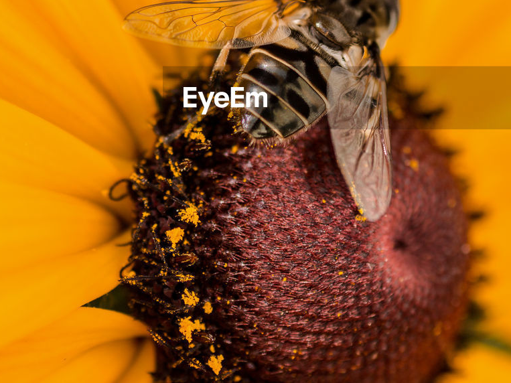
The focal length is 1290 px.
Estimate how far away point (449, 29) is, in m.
0.09
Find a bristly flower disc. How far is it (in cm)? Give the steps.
Pixel: (296, 258)
Edge pixels: (134, 237), (468, 281)
Size in pixels = √((468 - 134)² + (281 - 237)²) = 337 px
Physical size ≈ 1.7 cm
Depth = focal length · physical size / size in pixels = 1290 · 1.7 / 337 = 6.5 cm
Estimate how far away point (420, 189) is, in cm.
7.1
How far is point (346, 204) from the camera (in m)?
0.07
